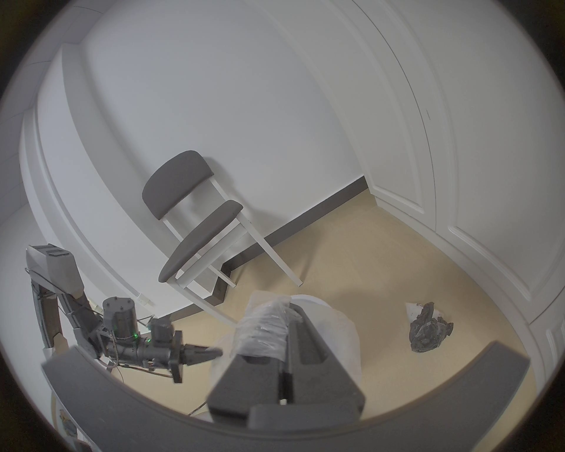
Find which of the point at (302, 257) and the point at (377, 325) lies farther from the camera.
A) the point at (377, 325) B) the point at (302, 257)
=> B
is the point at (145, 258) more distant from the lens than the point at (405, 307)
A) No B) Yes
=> B
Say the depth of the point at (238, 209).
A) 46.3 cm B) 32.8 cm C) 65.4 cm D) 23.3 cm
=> A
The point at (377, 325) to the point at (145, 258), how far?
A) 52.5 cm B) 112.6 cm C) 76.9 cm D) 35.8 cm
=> B
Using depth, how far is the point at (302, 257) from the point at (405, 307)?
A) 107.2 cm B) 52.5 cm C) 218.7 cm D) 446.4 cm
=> B
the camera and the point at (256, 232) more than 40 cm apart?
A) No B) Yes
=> B
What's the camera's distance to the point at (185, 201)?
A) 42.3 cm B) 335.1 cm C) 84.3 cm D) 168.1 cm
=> C
